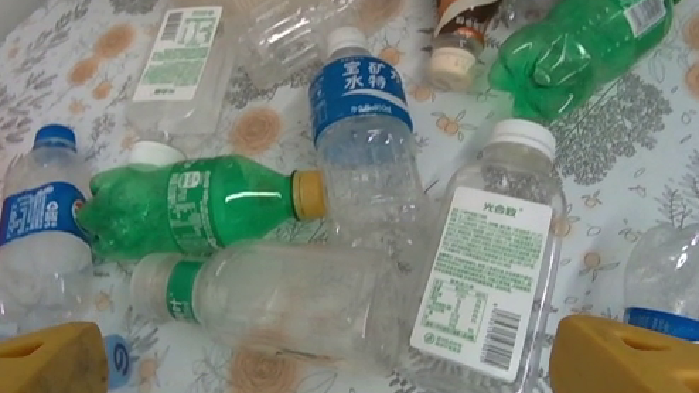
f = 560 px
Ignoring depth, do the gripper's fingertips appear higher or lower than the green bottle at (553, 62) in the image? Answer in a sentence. In the image, the gripper's fingertips appear lower than the green bottle at (553, 62).
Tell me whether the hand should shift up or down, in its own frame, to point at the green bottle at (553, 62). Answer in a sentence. For pointing at the green bottle at (553, 62), the required vertical shift in the gripper frame is down.
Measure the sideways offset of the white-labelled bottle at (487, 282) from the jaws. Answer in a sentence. The left-right offset of the white-labelled bottle at (487, 282) with respect to the end effector is 8.4 cm right.
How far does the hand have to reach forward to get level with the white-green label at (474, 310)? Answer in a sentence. Looking down the gripper's axis, the fingertips are behind the white-green label at (474, 310) by 14.7 cm.
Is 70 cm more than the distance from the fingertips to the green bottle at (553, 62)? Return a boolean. True
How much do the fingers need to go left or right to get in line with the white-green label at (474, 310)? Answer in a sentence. In the left-right direction, the white-green label at (474, 310) is displaced from the claw by 7.6 cm right.
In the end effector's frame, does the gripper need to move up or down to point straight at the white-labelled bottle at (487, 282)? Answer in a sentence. In the tool frame, the vertical direction toward the white-labelled bottle at (487, 282) is down.
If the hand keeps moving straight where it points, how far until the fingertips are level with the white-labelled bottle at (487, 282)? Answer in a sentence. The remaining forward travel before the fingers are even with the white-labelled bottle at (487, 282) is 15.9 cm.
